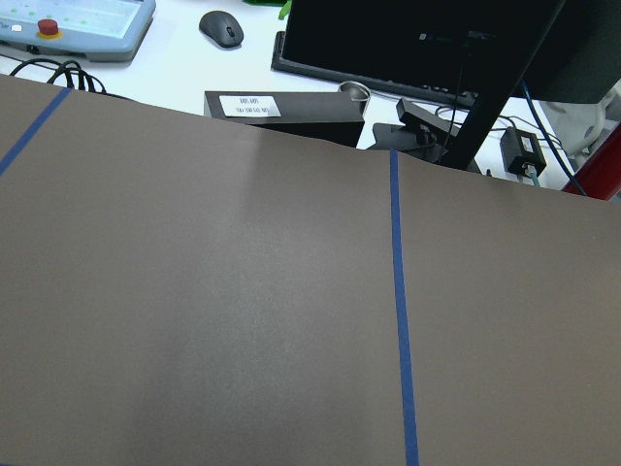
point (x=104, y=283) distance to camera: 37cm.
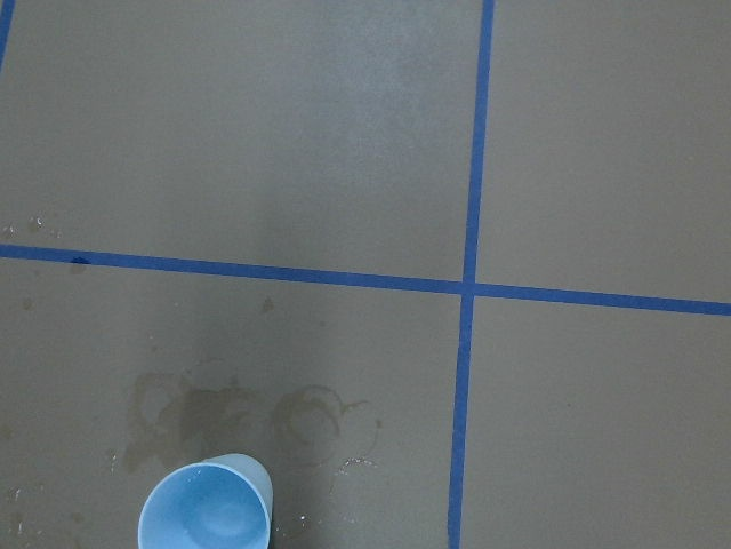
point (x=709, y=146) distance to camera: 43cm.
